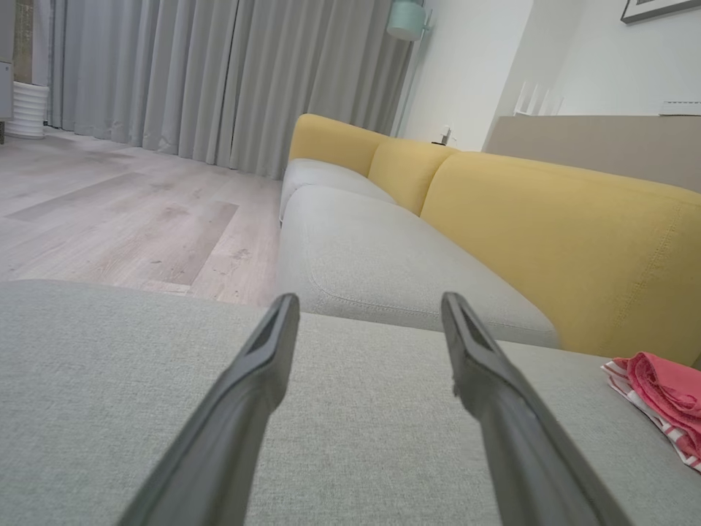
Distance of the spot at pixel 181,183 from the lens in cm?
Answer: 244.4 centimeters.
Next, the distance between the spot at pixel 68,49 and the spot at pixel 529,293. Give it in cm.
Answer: 387.2 centimeters.
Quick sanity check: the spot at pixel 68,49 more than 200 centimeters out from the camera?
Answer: Yep.
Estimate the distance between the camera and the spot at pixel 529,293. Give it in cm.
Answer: 88.2 centimeters.
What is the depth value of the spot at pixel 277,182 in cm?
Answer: 340.0 centimeters.
